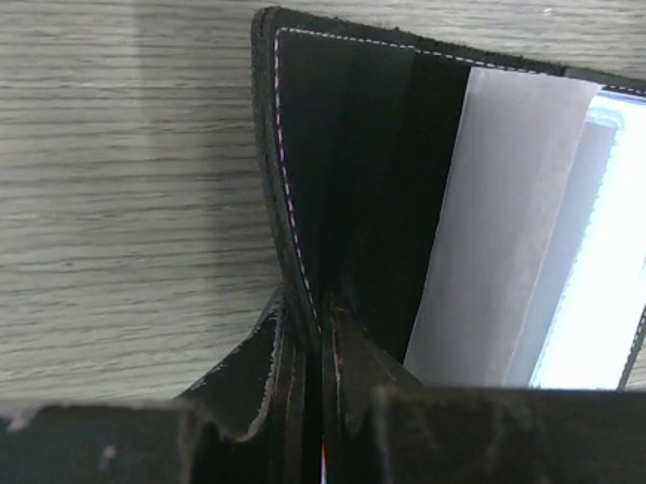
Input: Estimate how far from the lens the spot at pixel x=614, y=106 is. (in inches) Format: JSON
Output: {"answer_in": 5.7}
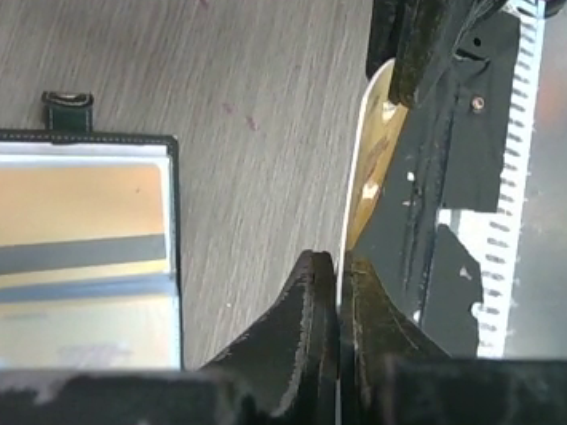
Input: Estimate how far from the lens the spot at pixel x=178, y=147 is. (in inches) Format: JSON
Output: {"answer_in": 13.3}
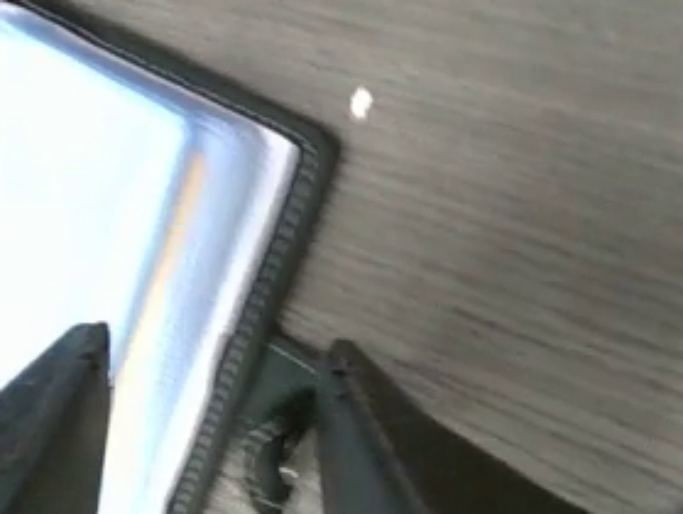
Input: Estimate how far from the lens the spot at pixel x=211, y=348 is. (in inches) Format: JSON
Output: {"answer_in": 7.4}
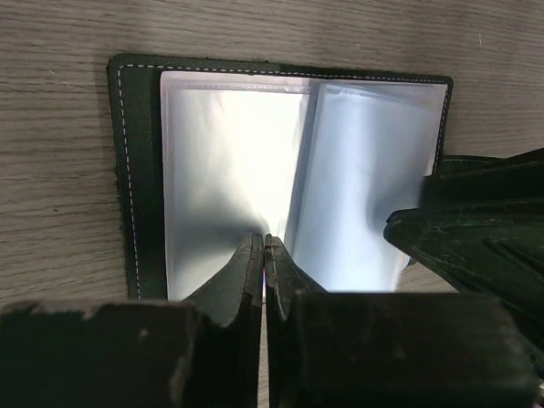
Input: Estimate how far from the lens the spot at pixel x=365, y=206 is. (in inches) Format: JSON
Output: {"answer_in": 6.6}
